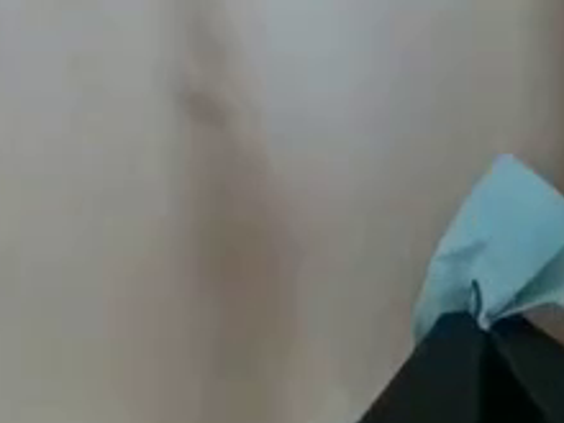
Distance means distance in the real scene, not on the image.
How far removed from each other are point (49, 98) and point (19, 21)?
10 millimetres

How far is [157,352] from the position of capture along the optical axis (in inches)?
4.57

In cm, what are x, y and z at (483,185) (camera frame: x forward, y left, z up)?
(10.1, -2.5, 0.3)

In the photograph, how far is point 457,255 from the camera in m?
0.103

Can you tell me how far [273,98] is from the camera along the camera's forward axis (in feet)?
0.346

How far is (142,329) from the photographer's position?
4.56 inches

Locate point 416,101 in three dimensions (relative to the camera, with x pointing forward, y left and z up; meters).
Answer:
(0.101, -0.017, 0.014)

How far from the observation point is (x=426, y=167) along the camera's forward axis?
102mm

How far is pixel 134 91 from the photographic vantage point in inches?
4.31

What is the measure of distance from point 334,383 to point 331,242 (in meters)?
0.019

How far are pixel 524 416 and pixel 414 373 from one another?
12 mm

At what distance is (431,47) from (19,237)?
0.199 feet

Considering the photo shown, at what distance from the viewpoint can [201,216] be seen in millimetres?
111

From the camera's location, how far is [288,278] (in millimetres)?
110

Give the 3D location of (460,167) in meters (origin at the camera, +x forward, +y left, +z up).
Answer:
(0.101, -0.022, 0.005)

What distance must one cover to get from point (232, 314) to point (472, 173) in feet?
0.121

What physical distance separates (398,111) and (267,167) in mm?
18

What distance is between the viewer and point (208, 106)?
0.107 m
